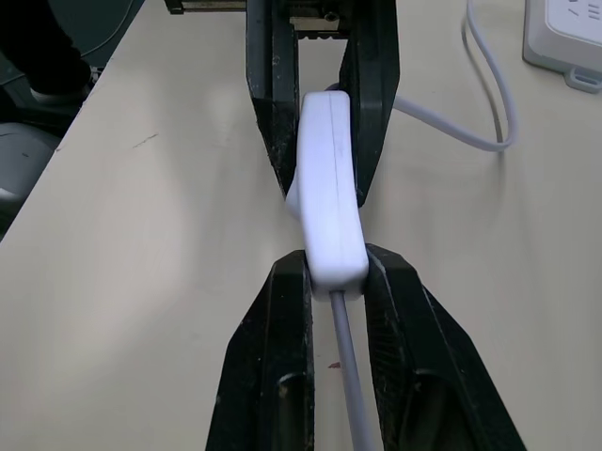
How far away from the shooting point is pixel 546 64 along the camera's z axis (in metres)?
0.264

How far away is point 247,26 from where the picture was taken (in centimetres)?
11.1

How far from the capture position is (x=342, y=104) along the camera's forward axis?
0.107 metres

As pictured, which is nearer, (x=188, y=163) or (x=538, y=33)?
(x=188, y=163)

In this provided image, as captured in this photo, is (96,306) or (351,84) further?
(96,306)

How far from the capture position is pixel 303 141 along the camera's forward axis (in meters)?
0.095

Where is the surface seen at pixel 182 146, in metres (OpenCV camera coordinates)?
(-0.063, -0.044, 0.205)

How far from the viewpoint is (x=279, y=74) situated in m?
0.108

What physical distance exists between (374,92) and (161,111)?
149mm

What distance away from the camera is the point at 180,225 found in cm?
18.4

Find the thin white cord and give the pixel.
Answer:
(349, 376)

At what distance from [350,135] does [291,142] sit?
17 mm

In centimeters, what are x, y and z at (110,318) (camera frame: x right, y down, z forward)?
(-8.1, 4.1, 16.1)

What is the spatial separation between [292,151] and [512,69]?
0.238m

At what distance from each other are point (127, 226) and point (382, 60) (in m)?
0.139

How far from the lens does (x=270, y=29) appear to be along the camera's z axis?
0.365ft

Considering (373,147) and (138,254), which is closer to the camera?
(373,147)

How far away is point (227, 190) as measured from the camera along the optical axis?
0.196 metres
